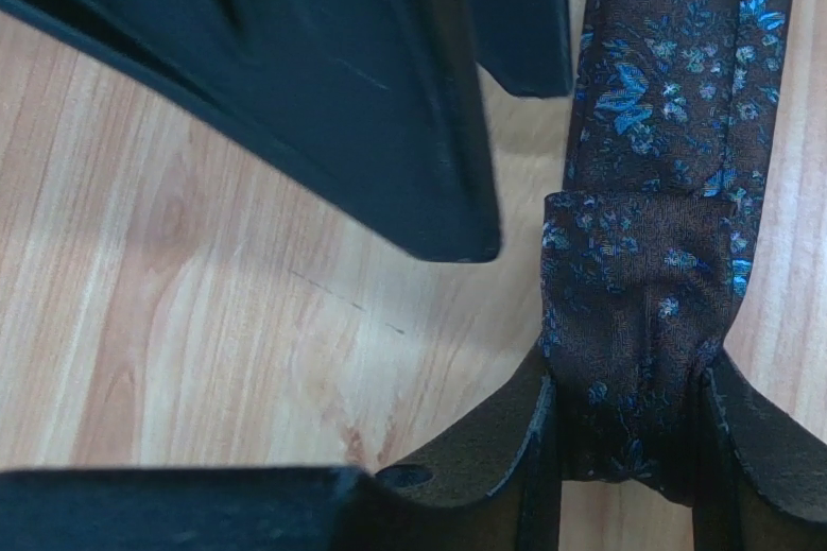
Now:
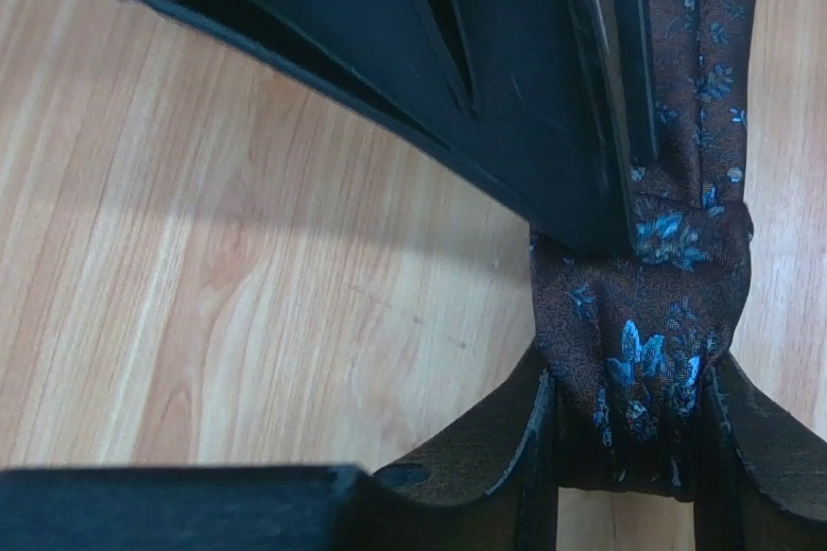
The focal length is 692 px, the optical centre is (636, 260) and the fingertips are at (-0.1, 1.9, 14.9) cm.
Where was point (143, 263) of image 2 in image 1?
[86, 245]
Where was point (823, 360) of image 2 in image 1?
[755, 351]
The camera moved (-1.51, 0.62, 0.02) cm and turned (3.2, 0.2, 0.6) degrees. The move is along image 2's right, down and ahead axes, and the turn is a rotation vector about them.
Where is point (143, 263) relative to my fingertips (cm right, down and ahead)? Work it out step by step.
Match in image 1: (86, 245)
Lens distortion: small
With the camera's turn undone = (86, 245) rotated by (-3.2, -0.2, -0.6) degrees = (82, 289)
Disparity in x = 82 - 143 = -61 px
Pixels from centre = 82 - 636 = -554 px
Depth = (focal length · move right - pixels from centre · move ahead) / disparity = (692 · (-1.51) - (-554) · 0.02) / (-61) = (-1044.92 - (-11.08)) / (-61) = -1033.84 / (-61) = 16.9 cm
Right of the camera ≈ -12.2 cm
Down from the camera ≈ 0.1 cm
Offset = (right, down, depth) - fingertips = (-12.2, 0.1, 16.9) - (-0.1, 1.9, 14.9) = (-12.1, -1.8, 2.0) cm
Between the fingers? no
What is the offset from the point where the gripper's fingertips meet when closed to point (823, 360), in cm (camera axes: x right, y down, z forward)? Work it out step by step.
Match in image 1: (755, 351)
Lens distortion: small
With the camera's turn undone = (755, 351) rotated by (-3.2, -0.2, -0.6) degrees = (755, 389)
Disparity in x = 755 - 823 = -68 px
Pixels from centre = 755 - 636 = 119 px
Depth = (focal length · move right - pixels from centre · move ahead) / disparity = (692 · (-1.51) - 119 · 0.02) / (-68) = (-1044.92 - 2.38) / (-68) = -1047.3 / (-68) = 15.4 cm
Right of the camera = (x - centre x) · depth / focal length = (823 - 636) · 15.4 / 692 = 4.2 cm
Down from the camera = (y - centre y) · depth / focal length = (360 - 260) · 15.4 / 692 = 2.2 cm
Offset = (right, down, depth) - fingertips = (4.2, 2.2, 15.4) - (-0.1, 1.9, 14.9) = (4.3, 0.3, 0.5) cm
Between the fingers? maybe
